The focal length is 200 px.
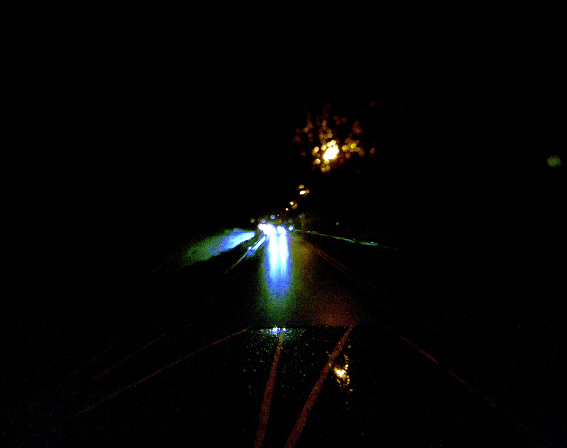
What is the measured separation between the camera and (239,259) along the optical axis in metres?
9.00

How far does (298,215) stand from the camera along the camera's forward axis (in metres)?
67.2

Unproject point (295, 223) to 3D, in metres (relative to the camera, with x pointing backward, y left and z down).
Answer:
(-74.83, -4.20, -0.95)

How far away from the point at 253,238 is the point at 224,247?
11.0 m

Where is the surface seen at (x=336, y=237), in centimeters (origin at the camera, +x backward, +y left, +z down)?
(-2065, -534, 113)

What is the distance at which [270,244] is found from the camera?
16.8 metres

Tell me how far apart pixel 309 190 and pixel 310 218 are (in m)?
23.1

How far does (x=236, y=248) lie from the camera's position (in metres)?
13.1

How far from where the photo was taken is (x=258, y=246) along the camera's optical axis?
15668 millimetres

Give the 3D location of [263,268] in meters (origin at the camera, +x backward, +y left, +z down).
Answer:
(-7.78, 0.83, 1.65)

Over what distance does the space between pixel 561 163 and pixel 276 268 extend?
332 inches

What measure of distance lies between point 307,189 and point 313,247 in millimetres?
8204

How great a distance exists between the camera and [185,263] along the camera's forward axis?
20.5 ft

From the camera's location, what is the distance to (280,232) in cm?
3082

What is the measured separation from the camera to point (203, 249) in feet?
26.1

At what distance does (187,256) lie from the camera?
6578 millimetres

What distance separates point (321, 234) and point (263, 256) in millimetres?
17516
